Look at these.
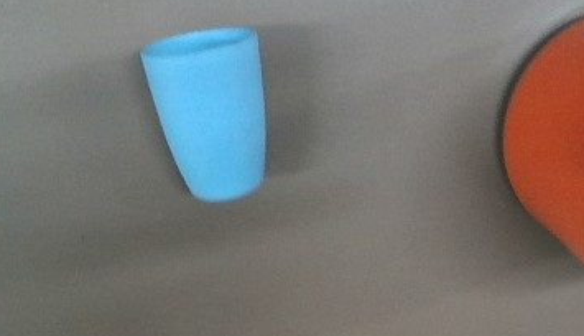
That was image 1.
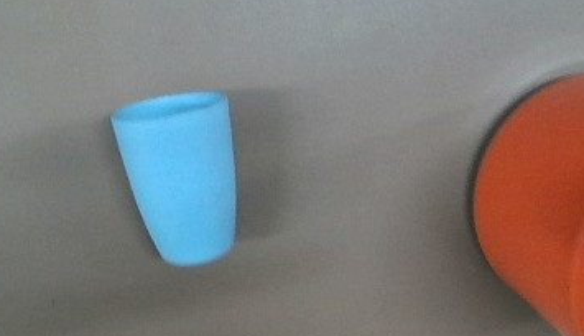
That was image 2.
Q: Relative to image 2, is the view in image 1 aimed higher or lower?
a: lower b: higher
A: a
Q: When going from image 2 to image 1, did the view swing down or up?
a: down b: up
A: a
